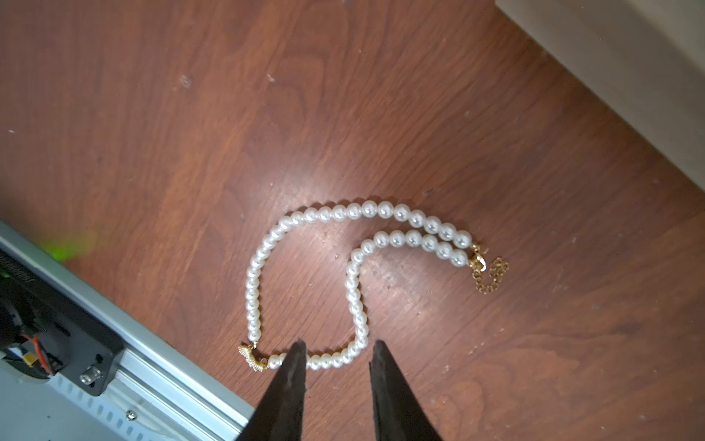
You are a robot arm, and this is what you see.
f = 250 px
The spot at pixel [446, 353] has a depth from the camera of 140 mm.
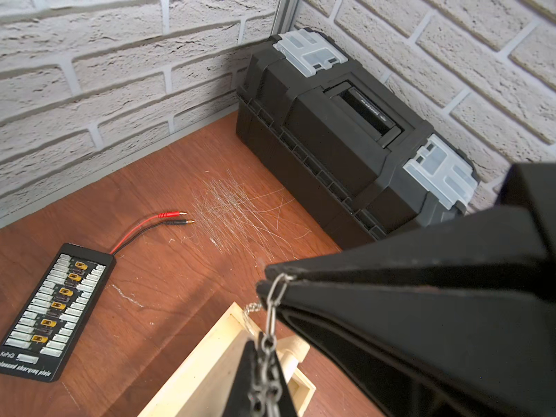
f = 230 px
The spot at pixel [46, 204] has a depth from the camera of 345 mm.
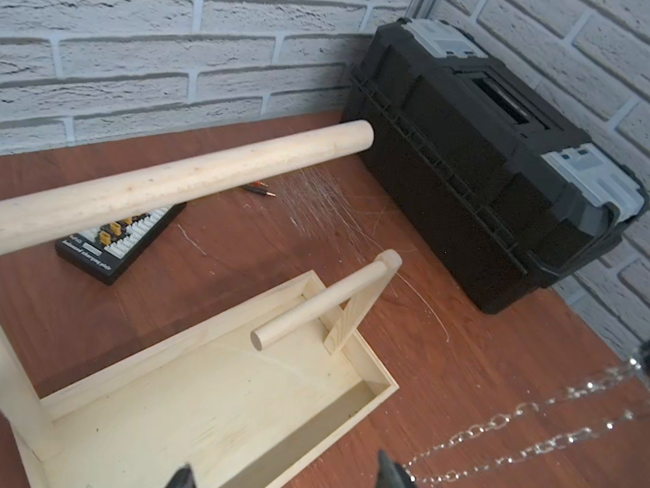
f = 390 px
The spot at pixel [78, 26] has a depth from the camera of 434 mm.
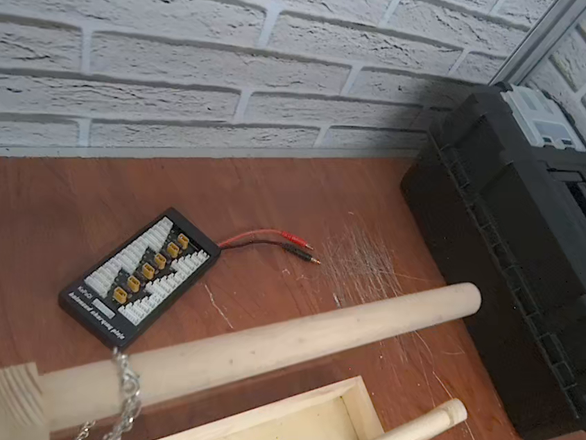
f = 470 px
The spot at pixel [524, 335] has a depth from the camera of 515 mm.
